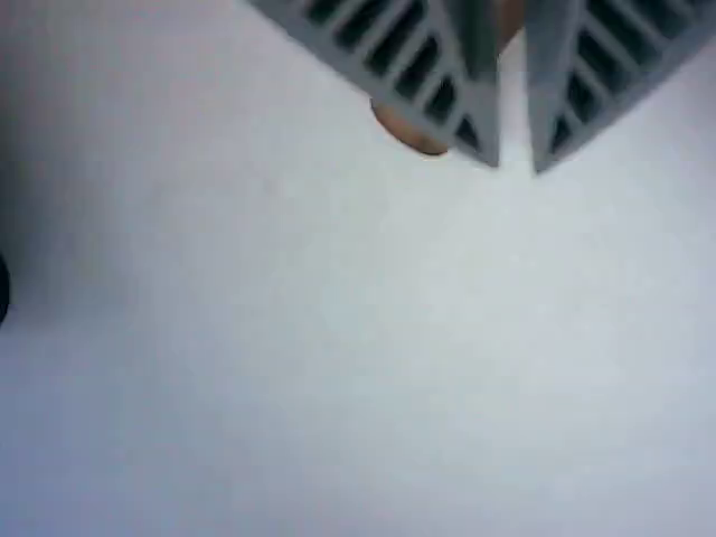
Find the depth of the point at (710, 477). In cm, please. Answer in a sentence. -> The point at (710, 477) sits about 6.9 centimeters away.
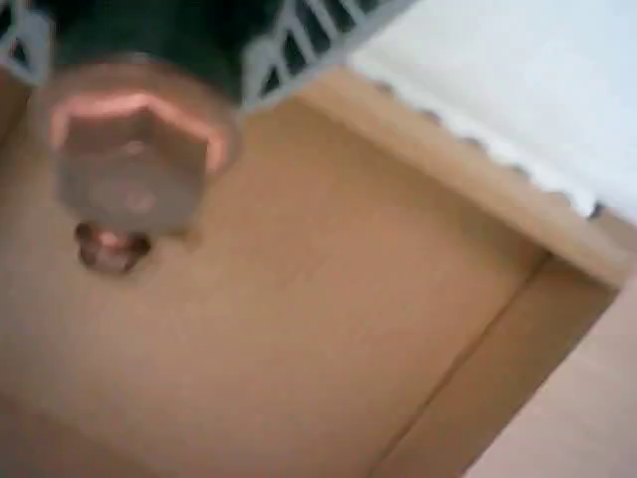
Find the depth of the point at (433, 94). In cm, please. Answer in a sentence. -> The point at (433, 94) sits about 14.1 centimeters away.
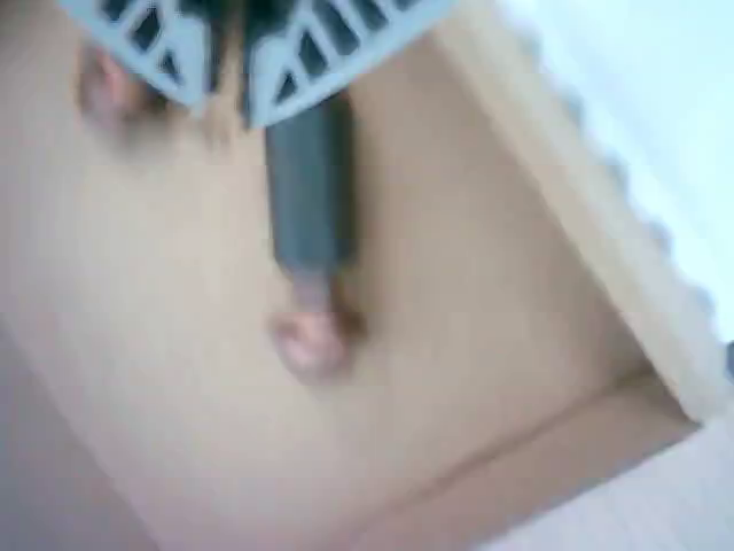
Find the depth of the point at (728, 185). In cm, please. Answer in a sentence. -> The point at (728, 185) sits about 10.9 centimeters away.
